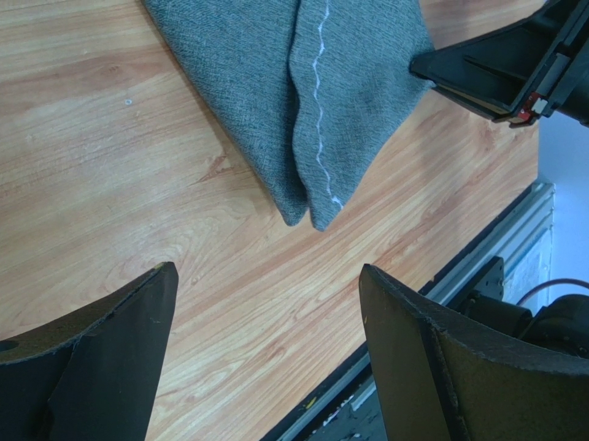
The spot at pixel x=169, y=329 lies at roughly 13.6 centimeters from the camera.
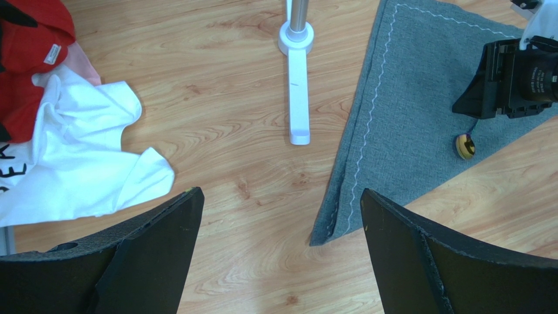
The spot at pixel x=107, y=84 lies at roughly 42.6 centimeters from the camera.
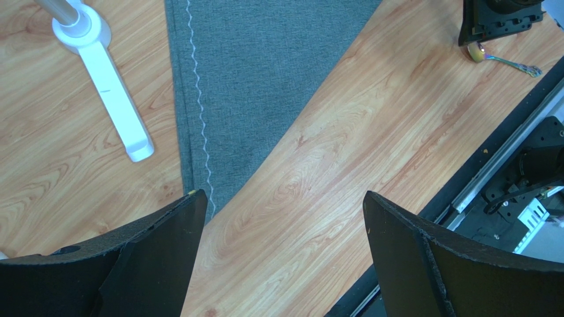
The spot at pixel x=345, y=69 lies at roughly 43.7 centimeters from the camera.
